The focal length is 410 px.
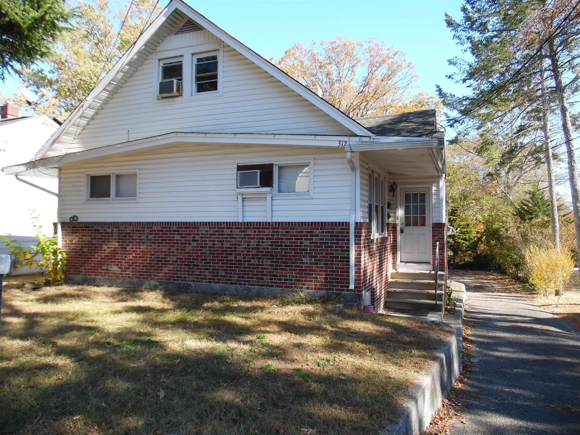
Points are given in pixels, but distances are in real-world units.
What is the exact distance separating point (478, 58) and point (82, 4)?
1843 centimetres

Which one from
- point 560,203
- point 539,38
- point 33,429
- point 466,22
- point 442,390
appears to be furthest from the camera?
point 560,203

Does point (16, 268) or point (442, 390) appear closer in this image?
point (442, 390)

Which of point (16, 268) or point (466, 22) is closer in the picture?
point (16, 268)

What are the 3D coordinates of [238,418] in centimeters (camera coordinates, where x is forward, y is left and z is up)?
(384, 48, -188)

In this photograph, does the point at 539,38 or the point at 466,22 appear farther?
the point at 466,22

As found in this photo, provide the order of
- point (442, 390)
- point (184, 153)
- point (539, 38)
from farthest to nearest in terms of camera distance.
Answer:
1. point (539, 38)
2. point (184, 153)
3. point (442, 390)

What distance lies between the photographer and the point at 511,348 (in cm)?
803

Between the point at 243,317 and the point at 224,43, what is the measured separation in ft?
21.1

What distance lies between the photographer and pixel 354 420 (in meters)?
3.85

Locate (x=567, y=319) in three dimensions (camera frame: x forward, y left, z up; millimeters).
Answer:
(10805, -7288, -2671)

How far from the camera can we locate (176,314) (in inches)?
300

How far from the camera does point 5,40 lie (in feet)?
29.1

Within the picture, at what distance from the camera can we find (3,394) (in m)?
4.04

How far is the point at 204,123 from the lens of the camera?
9.86 m

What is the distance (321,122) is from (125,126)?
5241 mm

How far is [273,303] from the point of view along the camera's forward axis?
27.1 feet

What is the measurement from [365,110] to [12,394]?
28708mm

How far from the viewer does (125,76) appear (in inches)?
413

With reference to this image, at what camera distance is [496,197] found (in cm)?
2839

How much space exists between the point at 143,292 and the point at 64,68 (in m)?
20.6

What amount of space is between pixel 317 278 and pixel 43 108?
2360 cm

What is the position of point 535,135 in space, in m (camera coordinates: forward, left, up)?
(19.16, -11.44, 3.83)
